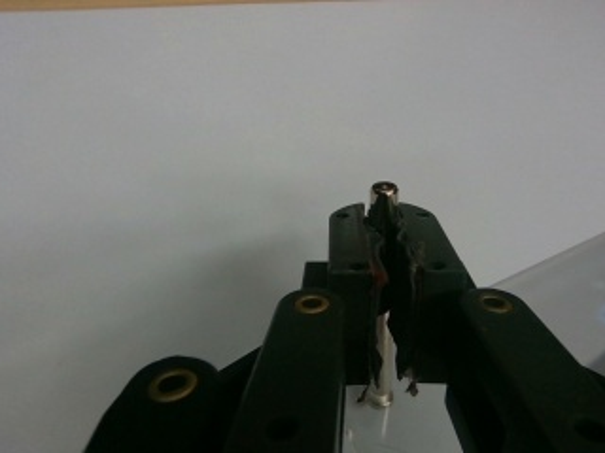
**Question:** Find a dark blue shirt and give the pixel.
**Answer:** not in this picture

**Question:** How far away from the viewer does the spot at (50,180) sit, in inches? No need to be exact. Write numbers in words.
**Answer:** six inches

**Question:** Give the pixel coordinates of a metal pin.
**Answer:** (384,193)

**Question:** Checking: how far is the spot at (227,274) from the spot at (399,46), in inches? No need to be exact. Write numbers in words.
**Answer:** six inches

